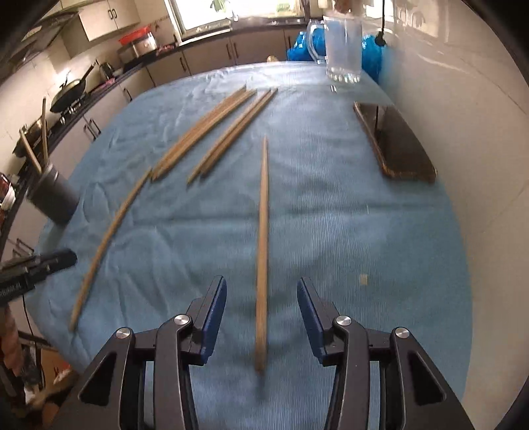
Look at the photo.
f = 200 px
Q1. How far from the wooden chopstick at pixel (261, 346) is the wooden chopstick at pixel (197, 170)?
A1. 19.2 cm

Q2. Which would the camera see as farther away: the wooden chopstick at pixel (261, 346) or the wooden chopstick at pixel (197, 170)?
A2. the wooden chopstick at pixel (197, 170)

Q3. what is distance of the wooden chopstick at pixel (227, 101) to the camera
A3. 30.3 cm

